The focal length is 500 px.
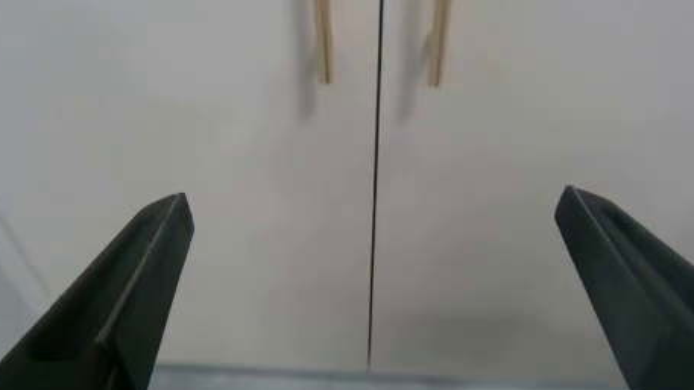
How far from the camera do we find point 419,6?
359 millimetres

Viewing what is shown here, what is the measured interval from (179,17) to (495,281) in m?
0.412

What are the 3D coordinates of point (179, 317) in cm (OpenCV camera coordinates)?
(-21.6, 15.9, 62.9)

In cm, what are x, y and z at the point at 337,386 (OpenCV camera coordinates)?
(-1.5, 32.5, 82.2)

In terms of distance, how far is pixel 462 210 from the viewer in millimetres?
487

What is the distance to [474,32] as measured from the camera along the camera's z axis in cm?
36.9

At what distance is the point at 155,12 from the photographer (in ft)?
1.210

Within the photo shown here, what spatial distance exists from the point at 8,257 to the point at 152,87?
32.0 cm

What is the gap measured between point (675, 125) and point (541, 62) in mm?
134

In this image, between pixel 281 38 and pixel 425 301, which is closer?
pixel 281 38

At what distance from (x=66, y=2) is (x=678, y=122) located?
485mm

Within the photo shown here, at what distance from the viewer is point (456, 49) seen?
1.242 feet

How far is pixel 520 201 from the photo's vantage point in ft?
1.561

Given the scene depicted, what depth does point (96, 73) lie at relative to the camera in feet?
1.325

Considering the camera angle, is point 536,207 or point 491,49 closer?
point 491,49

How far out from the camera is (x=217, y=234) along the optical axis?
52.4cm

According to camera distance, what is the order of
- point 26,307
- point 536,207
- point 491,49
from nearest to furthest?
point 491,49
point 536,207
point 26,307

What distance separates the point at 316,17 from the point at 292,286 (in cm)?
32.8

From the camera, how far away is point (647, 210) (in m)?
0.474

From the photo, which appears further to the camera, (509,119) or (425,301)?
(425,301)

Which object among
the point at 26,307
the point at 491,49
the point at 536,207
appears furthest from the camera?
the point at 26,307

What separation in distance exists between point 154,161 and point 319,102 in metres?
0.170

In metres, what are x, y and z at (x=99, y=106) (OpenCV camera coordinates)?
(-0.211, -0.075, 0.426)
